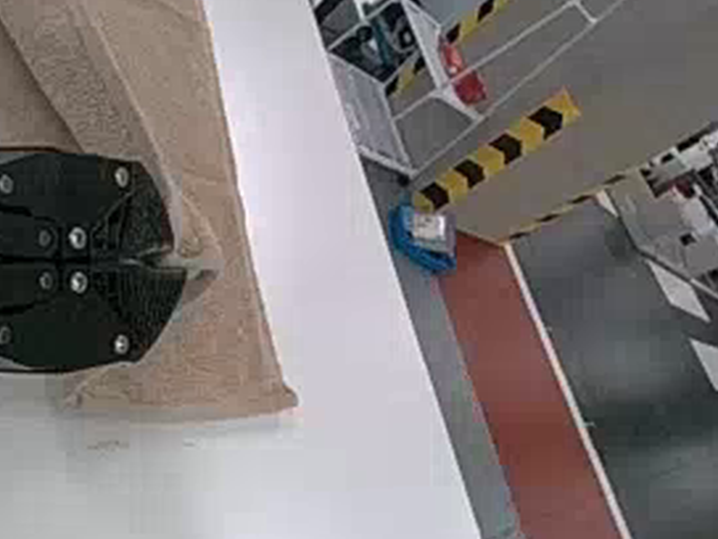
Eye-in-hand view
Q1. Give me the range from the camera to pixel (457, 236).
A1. approx. 283 centimeters

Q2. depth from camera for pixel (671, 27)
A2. approx. 190 centimeters

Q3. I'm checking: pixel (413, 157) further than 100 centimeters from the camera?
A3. yes

